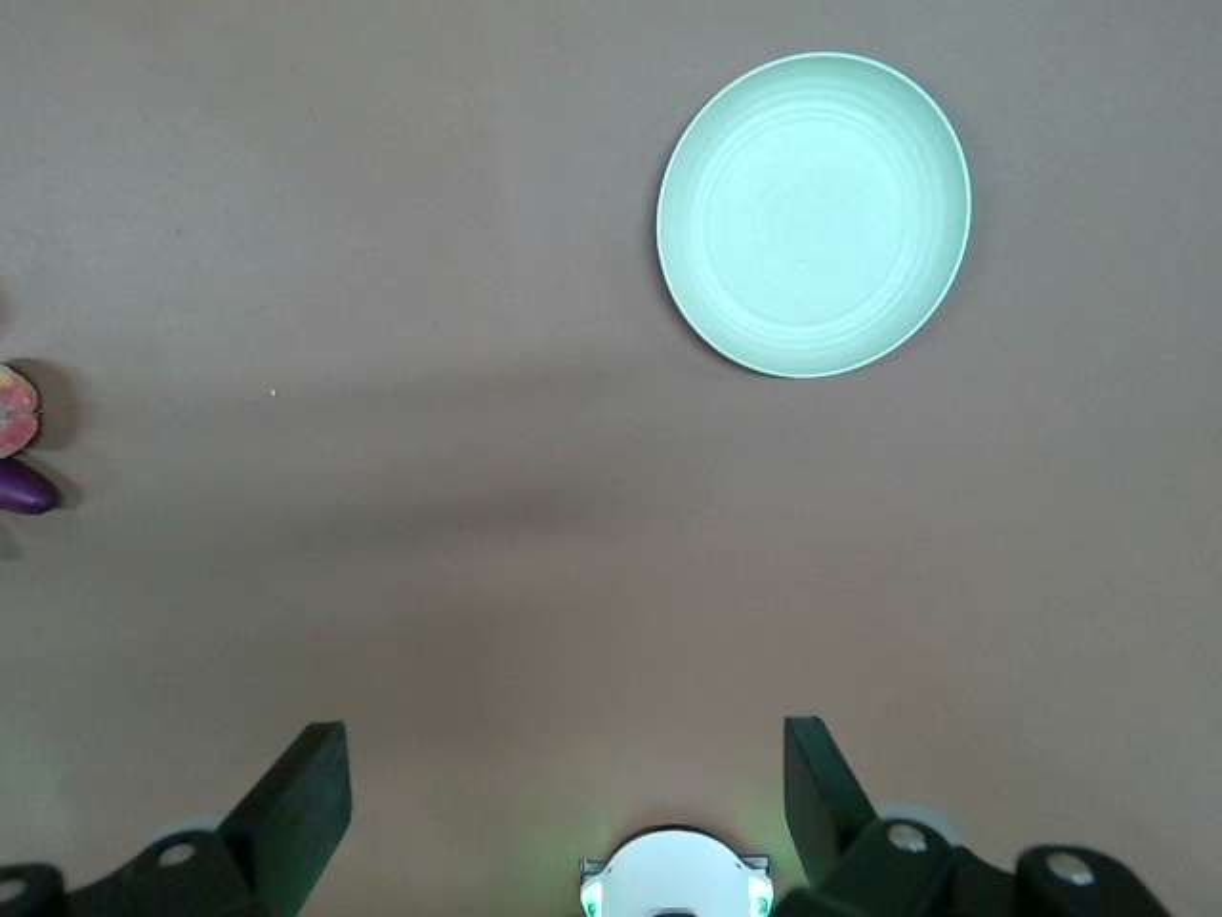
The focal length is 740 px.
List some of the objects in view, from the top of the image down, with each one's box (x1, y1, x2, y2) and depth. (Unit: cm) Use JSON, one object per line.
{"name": "mint green plate", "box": [657, 53, 970, 376], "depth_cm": 54.7}
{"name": "pink round fruit", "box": [0, 365, 38, 458], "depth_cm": 58.9}
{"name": "purple eggplant", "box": [0, 458, 59, 516], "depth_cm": 61.4}

